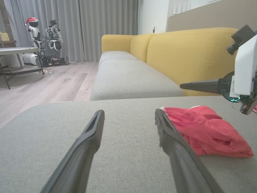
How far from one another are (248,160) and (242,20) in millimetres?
912

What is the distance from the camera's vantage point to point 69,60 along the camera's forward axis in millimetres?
3585

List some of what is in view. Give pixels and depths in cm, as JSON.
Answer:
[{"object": "round table", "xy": [2, 51], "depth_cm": 151.0}, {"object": "garment", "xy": [206, 131], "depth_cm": 25.5}]

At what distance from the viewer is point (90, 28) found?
3.414 metres

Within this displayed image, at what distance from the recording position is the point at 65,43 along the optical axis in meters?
3.447

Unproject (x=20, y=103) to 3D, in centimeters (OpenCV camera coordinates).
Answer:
(-109.6, 7.7, 129.7)

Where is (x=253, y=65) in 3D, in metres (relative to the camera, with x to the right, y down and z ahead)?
(0.157, -0.040, 0.160)

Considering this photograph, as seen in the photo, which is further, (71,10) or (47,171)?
(71,10)

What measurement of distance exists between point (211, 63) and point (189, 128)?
1.868 feet

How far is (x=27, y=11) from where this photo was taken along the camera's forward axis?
3057 mm

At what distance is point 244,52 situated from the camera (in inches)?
6.68

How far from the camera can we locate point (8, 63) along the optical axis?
8.514 feet

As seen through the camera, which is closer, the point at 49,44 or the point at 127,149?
the point at 127,149

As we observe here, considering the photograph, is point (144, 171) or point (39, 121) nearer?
point (144, 171)

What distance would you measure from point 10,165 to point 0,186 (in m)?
0.046

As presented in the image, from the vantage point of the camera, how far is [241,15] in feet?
2.591

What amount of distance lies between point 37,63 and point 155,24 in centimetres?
256.0

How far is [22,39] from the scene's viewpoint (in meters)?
3.242
